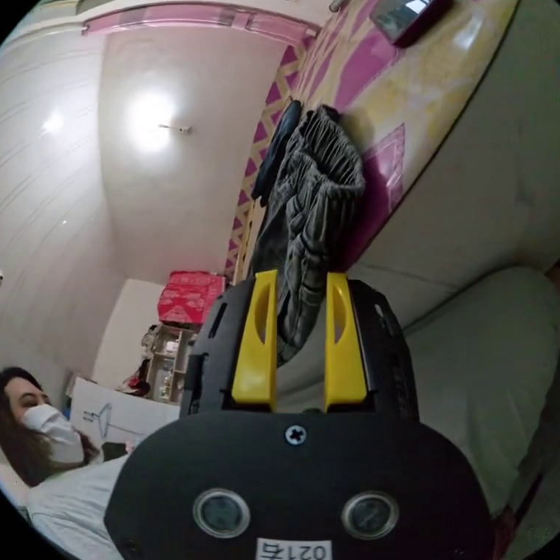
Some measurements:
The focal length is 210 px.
Which object lies further away from the lens, the surface at (x=163, y=409) or the shelf @ (x=168, y=364)?
The shelf @ (x=168, y=364)

Quick one: depth of the surface at (x=227, y=188)? Give it in centimetres.
240 centimetres

is the surface at (x=168, y=304) nearer to camera compared to the surface at (x=264, y=137)
True or false?
False

what is distance between the surface at (x=155, y=295) and the surface at (x=157, y=202)
Give it in centimetres.
194 centimetres

Camera distance of the surface at (x=157, y=202)? Give it in centimetres.
249 centimetres

Would the surface at (x=162, y=397) be more than 100 centimetres from the camera in this shot? True or false?
True

